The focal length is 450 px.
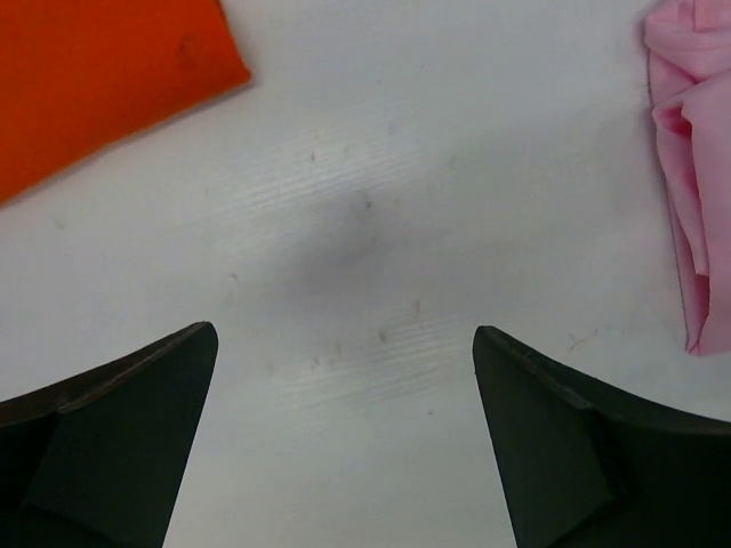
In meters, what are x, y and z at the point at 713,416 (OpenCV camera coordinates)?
(0.246, 0.094, 0.307)

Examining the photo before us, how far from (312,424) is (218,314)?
9.6cm

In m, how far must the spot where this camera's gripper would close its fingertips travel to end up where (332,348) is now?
0.146

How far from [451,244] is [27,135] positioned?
251 mm

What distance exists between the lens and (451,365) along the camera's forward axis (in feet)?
0.971

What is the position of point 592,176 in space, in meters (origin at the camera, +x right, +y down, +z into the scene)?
(0.146, -0.066, 0.278)

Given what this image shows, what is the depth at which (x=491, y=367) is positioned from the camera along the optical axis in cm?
13.0

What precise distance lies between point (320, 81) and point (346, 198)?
0.070 metres

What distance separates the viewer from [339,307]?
28.7 centimetres

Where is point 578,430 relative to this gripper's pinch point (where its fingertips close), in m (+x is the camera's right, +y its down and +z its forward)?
(0.045, 0.011, -0.068)

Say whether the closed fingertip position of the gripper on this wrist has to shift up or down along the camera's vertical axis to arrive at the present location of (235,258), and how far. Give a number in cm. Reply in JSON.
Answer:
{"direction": "up", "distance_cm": 3.1}

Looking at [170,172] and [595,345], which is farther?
[595,345]

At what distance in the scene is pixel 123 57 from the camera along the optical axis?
9.20 inches

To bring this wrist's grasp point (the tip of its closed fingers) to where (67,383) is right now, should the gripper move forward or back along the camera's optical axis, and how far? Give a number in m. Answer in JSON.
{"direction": "back", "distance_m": 0.058}

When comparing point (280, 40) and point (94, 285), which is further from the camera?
point (94, 285)

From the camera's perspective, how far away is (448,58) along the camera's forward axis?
0.867 feet

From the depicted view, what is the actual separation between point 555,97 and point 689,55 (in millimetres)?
70

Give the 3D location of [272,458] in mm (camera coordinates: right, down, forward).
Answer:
(-60, 121, 304)

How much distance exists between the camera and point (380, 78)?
26.5 cm

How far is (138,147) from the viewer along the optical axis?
0.267 m

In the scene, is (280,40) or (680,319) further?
(680,319)

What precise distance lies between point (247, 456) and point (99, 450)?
0.239 m

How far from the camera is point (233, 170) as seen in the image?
271 mm

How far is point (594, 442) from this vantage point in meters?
0.076

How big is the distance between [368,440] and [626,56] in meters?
0.292
